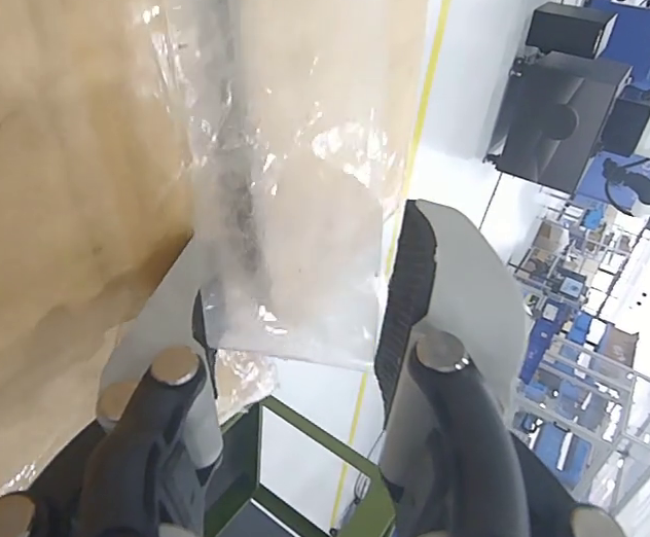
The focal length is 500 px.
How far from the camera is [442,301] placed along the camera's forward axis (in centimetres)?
9.8

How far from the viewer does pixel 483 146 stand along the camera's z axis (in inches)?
148.46

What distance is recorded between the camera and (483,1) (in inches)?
99.71

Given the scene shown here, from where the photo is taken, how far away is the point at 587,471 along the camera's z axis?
15.126 feet

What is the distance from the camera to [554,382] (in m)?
4.927

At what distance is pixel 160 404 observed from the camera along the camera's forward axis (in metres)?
0.081

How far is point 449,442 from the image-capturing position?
7.4cm

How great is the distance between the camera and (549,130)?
3679mm
